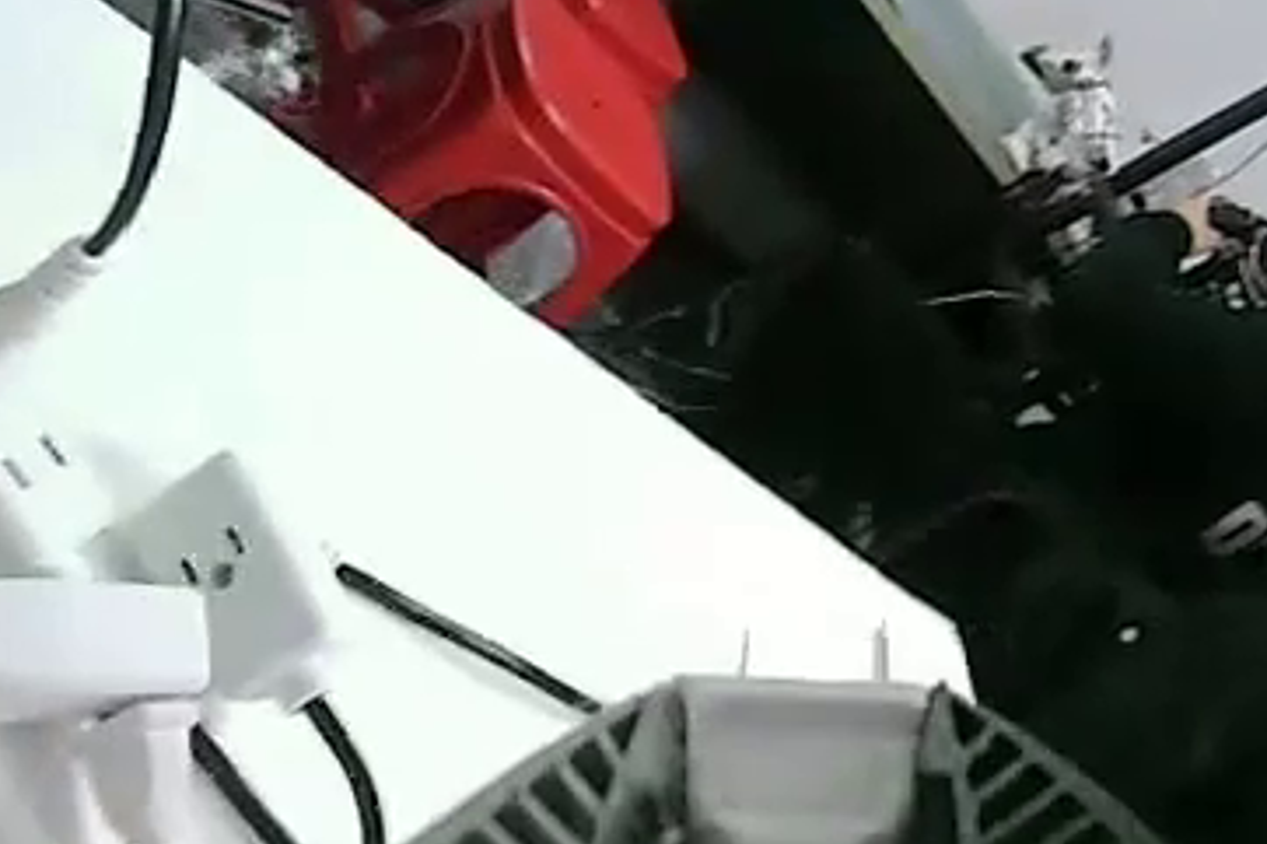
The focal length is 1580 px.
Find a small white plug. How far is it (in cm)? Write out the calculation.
Position in the image: (22, 649)
Opposite edges: (39, 580), (48, 720)
Size in pixels = sqrt((48 - 39)^2 + (720 - 580)^2) = 140 px
Real size: about 2.5 cm
Depth = focal length * real size / size in pixels = 1580 * 2.5 / 140 = 28.2 cm
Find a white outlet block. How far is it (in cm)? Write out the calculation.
Position in the image: (208, 534)
Opposite edges: (168, 488), (317, 687)
Size in pixels = sqrt((317 - 168)^2 + (687 - 488)^2) = 249 px
Real size: about 5.0 cm
Depth = focal length * real size / size in pixels = 1580 * 5.0 / 249 = 31.7 cm
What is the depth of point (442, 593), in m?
0.40
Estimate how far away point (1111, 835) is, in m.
0.11
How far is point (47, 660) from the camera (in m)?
0.28
